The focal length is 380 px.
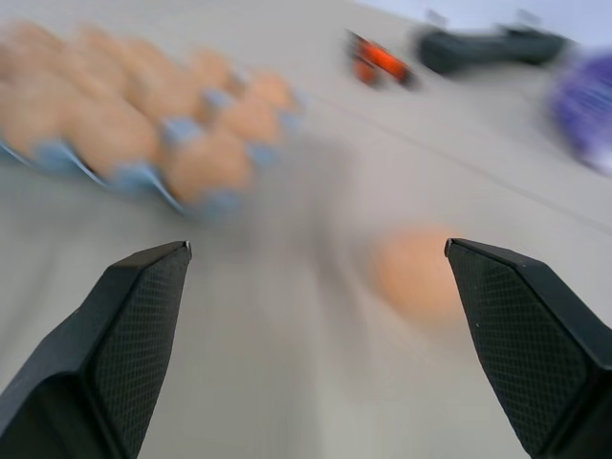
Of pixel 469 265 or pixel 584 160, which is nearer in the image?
pixel 469 265

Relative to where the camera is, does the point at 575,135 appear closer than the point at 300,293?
No

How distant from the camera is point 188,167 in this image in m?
0.185

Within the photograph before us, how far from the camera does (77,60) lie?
229 mm

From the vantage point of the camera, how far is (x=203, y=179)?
18.6cm

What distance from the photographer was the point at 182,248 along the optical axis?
3.91 inches

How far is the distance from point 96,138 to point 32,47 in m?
0.113

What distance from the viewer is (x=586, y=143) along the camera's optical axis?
0.310 meters

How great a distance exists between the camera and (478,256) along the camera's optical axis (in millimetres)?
88

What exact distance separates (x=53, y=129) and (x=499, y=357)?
215 millimetres

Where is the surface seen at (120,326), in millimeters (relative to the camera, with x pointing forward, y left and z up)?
(63, 30, -16)

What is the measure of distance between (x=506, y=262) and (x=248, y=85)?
0.222 metres

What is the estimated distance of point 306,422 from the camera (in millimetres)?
139

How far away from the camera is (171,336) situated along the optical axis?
88 mm

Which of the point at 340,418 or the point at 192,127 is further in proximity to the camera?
the point at 192,127

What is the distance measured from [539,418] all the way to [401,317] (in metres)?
0.113

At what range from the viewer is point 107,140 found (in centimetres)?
19.1

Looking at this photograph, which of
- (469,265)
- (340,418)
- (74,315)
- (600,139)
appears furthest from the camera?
(600,139)

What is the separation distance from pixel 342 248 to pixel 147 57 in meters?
0.188

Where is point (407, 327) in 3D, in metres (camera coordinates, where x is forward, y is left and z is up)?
(0.173, -0.050, -0.046)

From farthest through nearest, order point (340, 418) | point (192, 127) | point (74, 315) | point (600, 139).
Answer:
point (600, 139) > point (192, 127) > point (340, 418) > point (74, 315)

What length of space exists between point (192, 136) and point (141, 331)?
0.471 feet

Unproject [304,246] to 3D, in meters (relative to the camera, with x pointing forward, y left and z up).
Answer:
(0.212, -0.003, -0.010)
